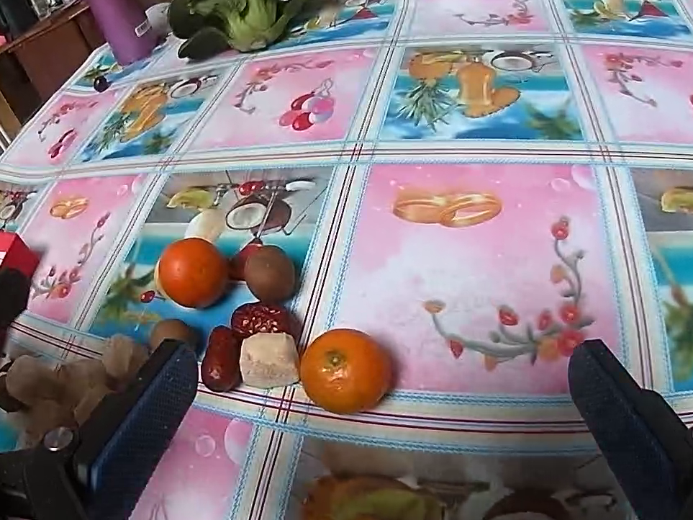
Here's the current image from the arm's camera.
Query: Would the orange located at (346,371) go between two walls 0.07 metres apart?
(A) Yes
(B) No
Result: (A) Yes
